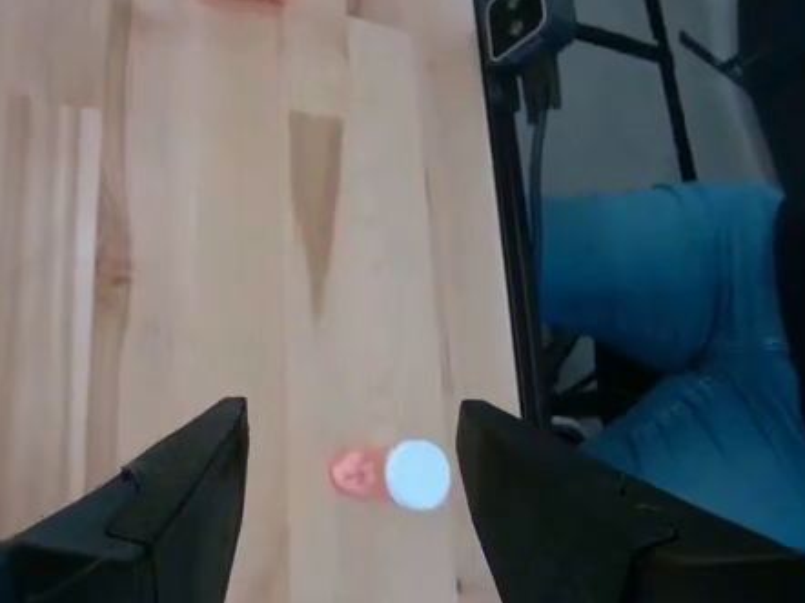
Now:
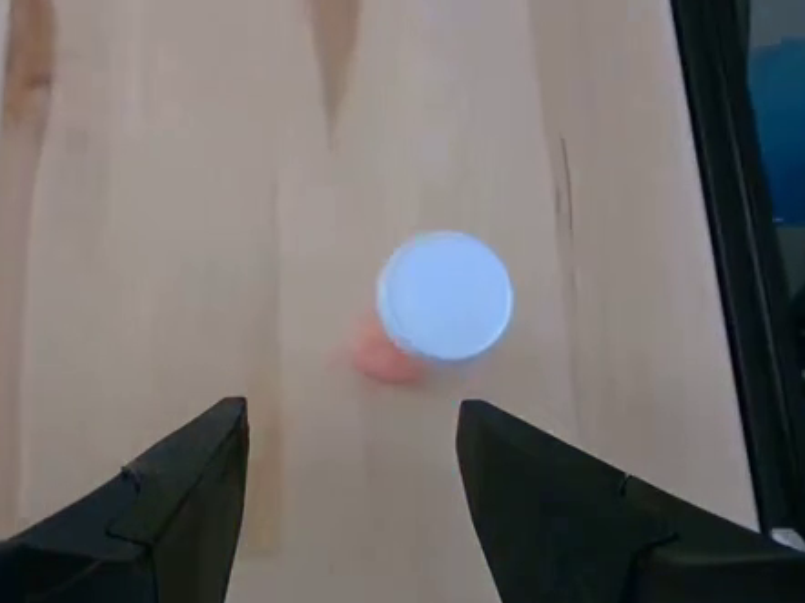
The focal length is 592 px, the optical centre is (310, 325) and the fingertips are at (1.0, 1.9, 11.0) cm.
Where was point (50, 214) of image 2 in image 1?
[133, 383]
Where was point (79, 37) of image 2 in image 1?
[148, 248]
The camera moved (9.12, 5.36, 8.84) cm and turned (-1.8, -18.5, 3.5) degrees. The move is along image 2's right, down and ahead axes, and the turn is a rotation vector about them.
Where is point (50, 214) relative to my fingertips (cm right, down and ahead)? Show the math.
In image 1: (133, 383)
Lens distortion: small
Without the rotation = (133, 383) rotated by (1.8, 18.5, -3.5) degrees = (332, 367)
Disparity in x = 332 − 50 = 282 px
Pixels from centre = 332 − 310 = 22 px
Depth = (focal length × move right − pixels from centre × move ahead) ÷ disparity = (592 × 9.12 − 22 × 8.84) ÷ 282 = (5399.04 − 194.48) ÷ 282 = 5204.56 ÷ 282 = 18.5 cm
Right of the camera = (x − centre x) × depth ÷ focal length = (50 − 310) × 18.5 ÷ 592 = -8.1 cm
Down from the camera = (y − centre y) × depth ÷ focal length = (214 − 325) × 18.5 ÷ 592 = -3.5 cm
Offset = (right, down, depth) − fingertips = (-8.1, -3.5, 18.5) − (1.0, 1.9, 11.0) = (-9.1, -5.4, 7.5) cm
Would the fingertips close on that exact spot? no
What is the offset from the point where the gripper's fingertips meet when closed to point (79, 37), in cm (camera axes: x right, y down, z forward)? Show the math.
In image 1: (148, 248)
Lens distortion: small
Without the rotation = (148, 248) rotated by (1.8, 18.5, -3.5) degrees = (338, 236)
Disparity in x = 338 − 79 = 259 px
Pixels from centre = 338 − 310 = 28 px
Depth = (focal length × move right − pixels from centre × move ahead) ÷ disparity = (592 × 9.12 − 28 × 8.84) ÷ 259 = (5399.04 − 247.52) ÷ 259 = 5151.52 ÷ 259 = 19.9 cm
Right of the camera = (x − centre x) × depth ÷ focal length = (79 − 310) × 19.9 ÷ 592 = -7.8 cm
Down from the camera = (y − centre y) × depth ÷ focal length = (37 − 325) × 19.9 ÷ 592 = -9.7 cm
Offset = (right, down, depth) − fingertips = (-7.8, -9.7, 19.9) − (1.0, 1.9, 11.0) = (-8.8, -11.6, 8.9) cm
Would the fingertips close on that exact spot? no
